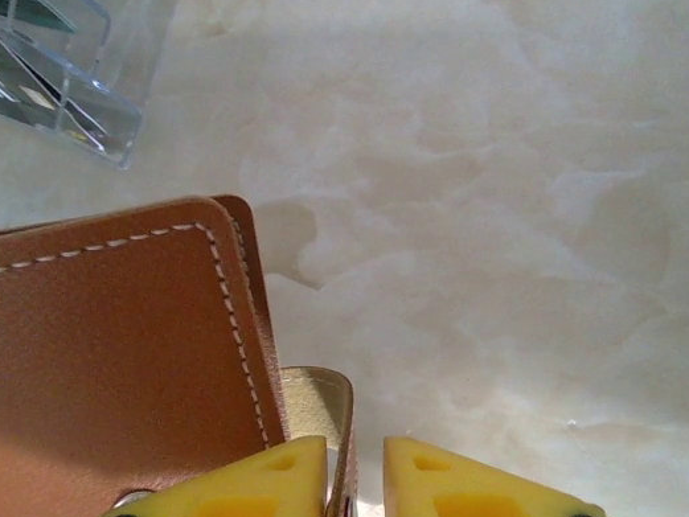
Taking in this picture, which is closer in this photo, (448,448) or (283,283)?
(448,448)

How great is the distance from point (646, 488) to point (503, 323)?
0.174 ft

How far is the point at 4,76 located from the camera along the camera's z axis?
17.5 cm

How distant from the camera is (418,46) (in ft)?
0.50

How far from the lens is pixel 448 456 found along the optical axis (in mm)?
80

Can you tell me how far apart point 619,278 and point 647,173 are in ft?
0.09

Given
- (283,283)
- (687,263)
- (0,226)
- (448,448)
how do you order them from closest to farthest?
(687,263) < (448,448) < (283,283) < (0,226)

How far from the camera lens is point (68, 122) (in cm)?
17.6

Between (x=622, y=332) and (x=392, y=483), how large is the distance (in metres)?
0.08

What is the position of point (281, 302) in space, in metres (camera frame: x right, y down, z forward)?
(-0.020, 0.014, 0.168)

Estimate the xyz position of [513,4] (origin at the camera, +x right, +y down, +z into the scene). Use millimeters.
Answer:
(47, -70, 143)

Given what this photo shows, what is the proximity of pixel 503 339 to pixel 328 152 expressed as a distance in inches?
3.01

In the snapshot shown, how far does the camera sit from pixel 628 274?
12.9 centimetres

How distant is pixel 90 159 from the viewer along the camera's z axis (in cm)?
20.3

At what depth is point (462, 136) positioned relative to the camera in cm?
14.7

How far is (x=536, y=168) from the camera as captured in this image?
139 mm

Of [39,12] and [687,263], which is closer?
[687,263]
